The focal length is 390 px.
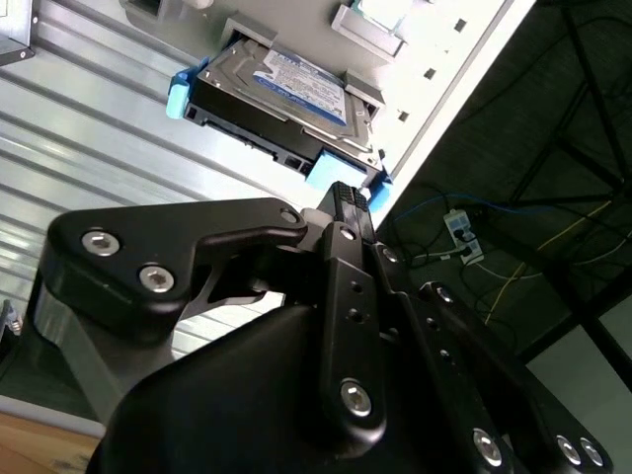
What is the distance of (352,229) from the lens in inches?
5.12

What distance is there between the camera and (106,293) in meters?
0.067

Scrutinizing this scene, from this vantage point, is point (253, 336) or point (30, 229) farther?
point (30, 229)

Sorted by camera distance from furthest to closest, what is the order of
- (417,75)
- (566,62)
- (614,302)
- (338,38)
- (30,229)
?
(614,302) > (566,62) > (30,229) > (417,75) > (338,38)

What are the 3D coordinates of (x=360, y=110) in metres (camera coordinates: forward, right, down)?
(0.268, 0.032, -0.086)

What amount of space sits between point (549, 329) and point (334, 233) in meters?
1.825

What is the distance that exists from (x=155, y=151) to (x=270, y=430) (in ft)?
1.157

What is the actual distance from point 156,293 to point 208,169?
322 millimetres

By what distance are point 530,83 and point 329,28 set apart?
40.72 inches

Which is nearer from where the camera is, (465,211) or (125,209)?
(125,209)

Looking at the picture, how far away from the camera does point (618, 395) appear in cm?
133.1

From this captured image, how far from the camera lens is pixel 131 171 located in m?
0.377

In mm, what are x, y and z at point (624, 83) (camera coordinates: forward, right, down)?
(1088, 872, -426)

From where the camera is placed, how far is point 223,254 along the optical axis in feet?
0.317

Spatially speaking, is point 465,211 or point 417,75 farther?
point 465,211

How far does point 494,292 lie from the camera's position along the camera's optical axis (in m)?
1.509

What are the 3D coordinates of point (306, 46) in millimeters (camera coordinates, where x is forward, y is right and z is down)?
(304, -6, -147)

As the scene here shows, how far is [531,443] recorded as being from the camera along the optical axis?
0.084 meters

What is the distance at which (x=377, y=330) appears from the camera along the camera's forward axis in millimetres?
85

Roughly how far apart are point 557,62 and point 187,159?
1.122 m

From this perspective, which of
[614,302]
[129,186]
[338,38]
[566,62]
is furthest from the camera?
[614,302]

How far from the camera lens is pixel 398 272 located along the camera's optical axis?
12.1 cm

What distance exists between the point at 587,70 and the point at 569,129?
215 mm
